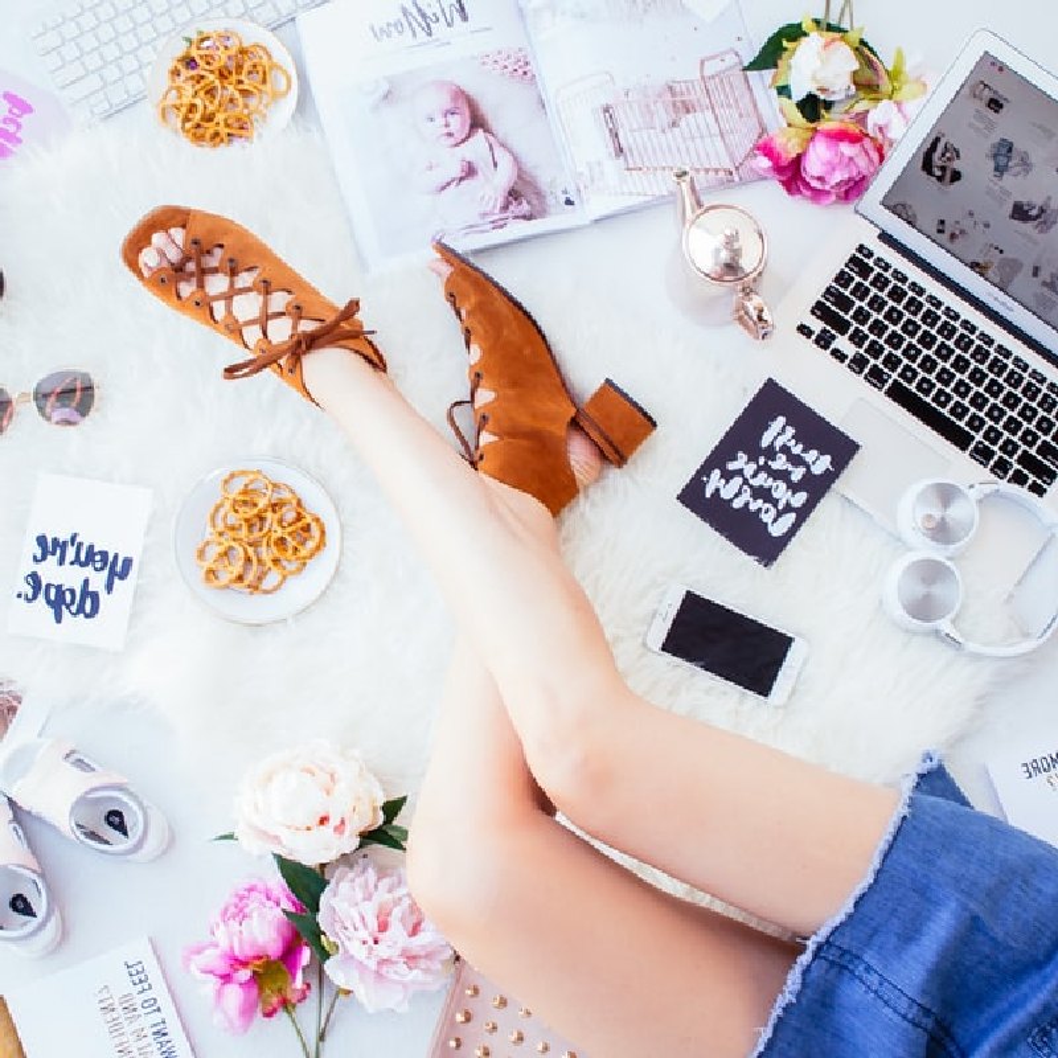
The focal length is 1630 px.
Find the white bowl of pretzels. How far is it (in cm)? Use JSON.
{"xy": [224, 83], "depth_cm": 149.0}
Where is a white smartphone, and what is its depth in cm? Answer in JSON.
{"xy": [728, 644], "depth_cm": 145.9}
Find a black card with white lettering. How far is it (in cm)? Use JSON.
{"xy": [767, 472], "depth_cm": 145.6}
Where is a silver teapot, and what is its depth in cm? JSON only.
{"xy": [718, 262], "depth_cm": 138.6}
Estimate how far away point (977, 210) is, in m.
1.354
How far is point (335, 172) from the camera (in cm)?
150.3
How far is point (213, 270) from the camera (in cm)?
150.9
